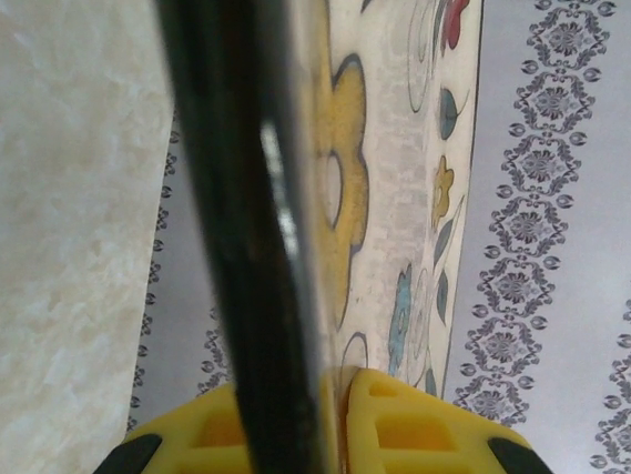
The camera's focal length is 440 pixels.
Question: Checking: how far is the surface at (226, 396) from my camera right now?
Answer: approx. 3.0 inches

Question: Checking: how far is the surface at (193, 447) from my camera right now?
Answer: approx. 2.4 inches

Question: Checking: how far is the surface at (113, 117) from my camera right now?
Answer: approx. 12.3 inches

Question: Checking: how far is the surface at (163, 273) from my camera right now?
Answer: approx. 18.5 inches

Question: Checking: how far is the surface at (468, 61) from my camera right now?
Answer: approx. 7.6 inches

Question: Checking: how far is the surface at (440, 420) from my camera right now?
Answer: approx. 2.7 inches

